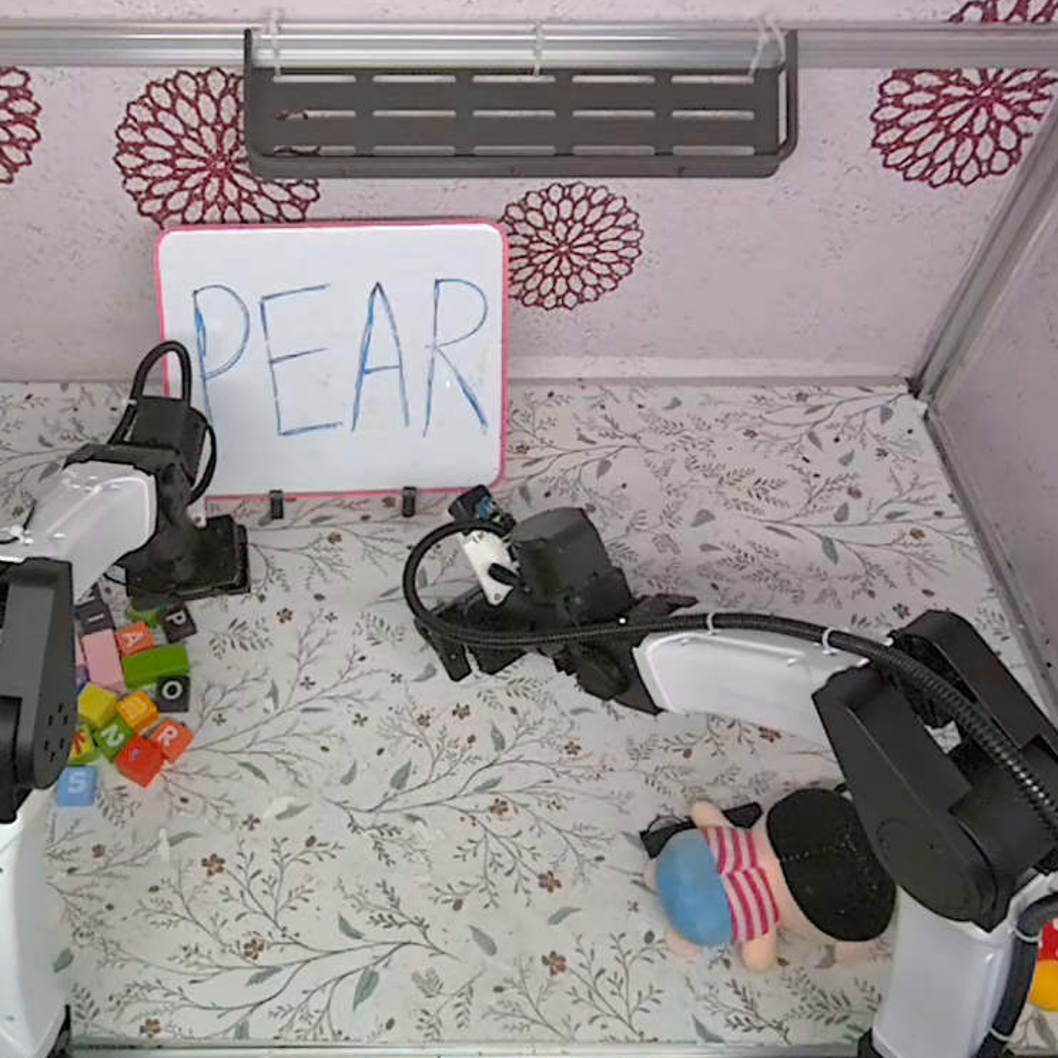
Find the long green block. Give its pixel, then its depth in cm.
(143, 669), 99.5 cm
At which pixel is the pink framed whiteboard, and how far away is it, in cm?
(321, 361), 107.0 cm
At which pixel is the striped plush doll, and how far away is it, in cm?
(789, 879), 80.6 cm
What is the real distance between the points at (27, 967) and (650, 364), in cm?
94.4
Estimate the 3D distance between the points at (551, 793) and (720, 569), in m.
0.308
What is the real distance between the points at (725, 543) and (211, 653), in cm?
53.7
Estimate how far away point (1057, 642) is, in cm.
107.4
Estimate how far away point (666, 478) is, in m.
1.156
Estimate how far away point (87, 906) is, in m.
0.862
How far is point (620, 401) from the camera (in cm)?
123.2
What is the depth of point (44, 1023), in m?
0.656
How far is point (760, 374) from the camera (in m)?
1.281
